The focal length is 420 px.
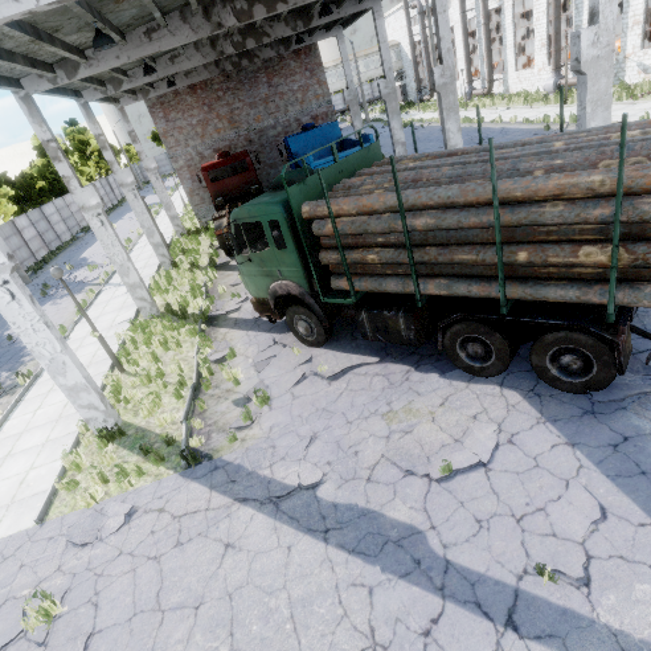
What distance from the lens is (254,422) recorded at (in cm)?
885

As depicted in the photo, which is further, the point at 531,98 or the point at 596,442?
the point at 531,98

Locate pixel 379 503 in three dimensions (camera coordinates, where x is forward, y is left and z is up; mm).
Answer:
(6239, -814, -2711)

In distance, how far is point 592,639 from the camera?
13.4 ft

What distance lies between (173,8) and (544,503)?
15.4 meters

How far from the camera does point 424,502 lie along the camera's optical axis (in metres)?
6.04

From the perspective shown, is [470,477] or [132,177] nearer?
[470,477]

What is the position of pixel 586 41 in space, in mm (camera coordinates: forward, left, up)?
(8760, -5194, 5598)

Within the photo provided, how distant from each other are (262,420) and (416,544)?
4.31 m

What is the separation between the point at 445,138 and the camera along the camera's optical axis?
16.0 m

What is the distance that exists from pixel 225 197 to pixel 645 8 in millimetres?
27535

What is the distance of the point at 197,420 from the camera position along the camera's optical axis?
9233 mm

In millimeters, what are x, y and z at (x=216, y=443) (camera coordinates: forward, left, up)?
(8601, 2247, -2462)

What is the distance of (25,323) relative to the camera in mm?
8833

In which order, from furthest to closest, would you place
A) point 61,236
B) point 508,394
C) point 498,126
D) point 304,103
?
point 61,236 → point 498,126 → point 304,103 → point 508,394

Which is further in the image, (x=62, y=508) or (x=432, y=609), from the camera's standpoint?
(x=62, y=508)

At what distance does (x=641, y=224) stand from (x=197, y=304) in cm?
1356

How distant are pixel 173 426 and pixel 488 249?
7551 mm

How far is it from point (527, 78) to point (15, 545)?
46104 mm

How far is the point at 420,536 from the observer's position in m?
5.59

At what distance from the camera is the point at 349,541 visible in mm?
5822

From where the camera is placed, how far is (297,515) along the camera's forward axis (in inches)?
255

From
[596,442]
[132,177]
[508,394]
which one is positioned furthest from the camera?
[132,177]
